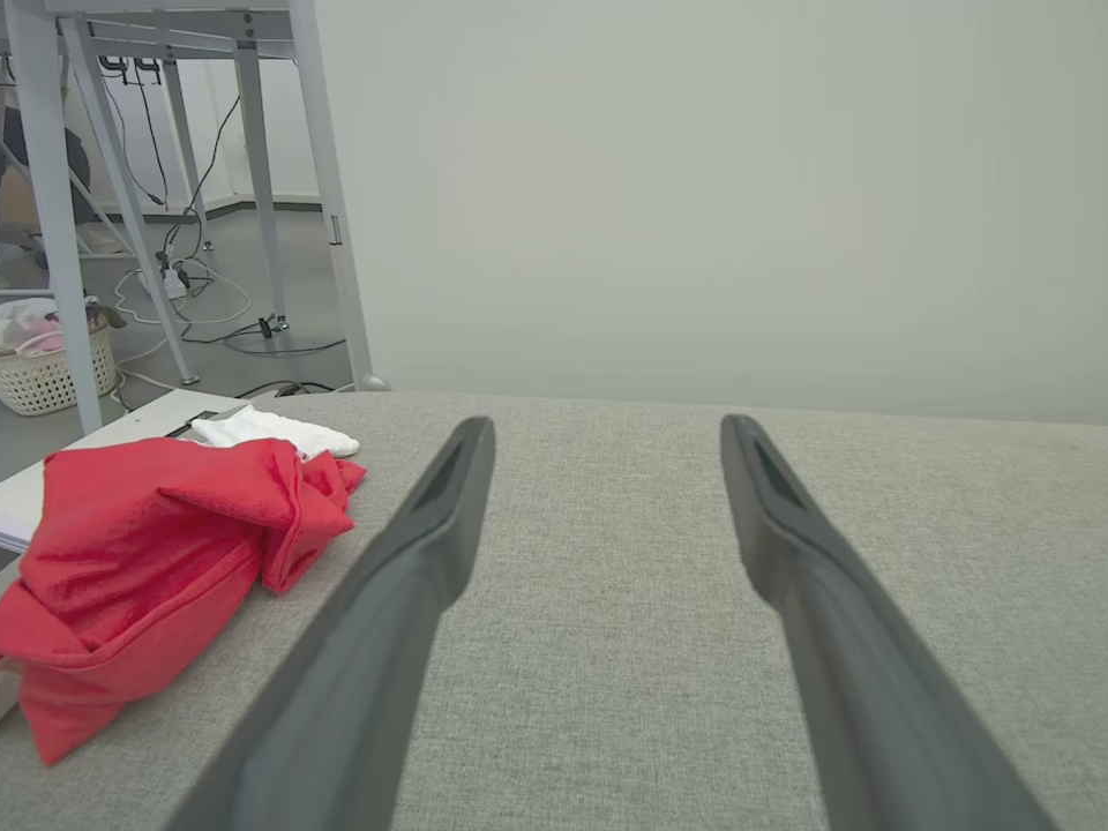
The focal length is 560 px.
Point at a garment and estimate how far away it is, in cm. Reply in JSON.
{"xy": [147, 554], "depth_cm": 24.1}
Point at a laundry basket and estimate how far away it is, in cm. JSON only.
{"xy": [36, 367], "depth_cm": 107.7}
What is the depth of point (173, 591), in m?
0.246
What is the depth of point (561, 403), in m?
0.487
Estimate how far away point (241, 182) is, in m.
2.714
